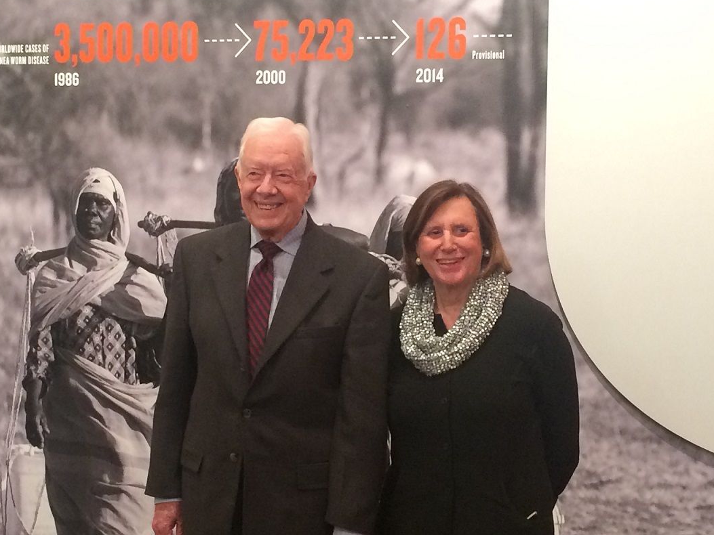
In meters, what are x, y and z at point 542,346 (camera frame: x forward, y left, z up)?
(1.71, -0.43, -0.18)

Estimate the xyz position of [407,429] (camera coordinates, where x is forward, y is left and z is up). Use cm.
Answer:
(168, -11, -37)

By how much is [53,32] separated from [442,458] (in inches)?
72.3

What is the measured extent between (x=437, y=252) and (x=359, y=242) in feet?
2.03

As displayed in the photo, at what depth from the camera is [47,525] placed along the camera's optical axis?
2.51 metres

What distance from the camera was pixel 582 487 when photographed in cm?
227

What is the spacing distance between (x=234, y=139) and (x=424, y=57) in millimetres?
641

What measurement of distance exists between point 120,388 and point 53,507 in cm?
49

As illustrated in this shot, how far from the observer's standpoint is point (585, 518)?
2.28 metres

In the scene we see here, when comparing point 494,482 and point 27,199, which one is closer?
point 494,482

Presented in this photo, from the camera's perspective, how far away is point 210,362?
1670 millimetres

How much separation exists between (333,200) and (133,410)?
37.2 inches

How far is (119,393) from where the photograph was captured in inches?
94.9

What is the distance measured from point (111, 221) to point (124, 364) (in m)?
0.46

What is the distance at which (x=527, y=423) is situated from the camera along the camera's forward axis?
1.67m

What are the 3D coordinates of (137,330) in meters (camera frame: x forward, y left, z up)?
(2.39, 0.71, -0.20)

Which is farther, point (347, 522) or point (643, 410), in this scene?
point (643, 410)

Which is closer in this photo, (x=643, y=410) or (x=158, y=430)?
(x=158, y=430)

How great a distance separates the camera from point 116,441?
7.98ft

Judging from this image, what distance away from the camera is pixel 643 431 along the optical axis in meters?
2.23

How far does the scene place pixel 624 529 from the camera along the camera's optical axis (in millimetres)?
2276
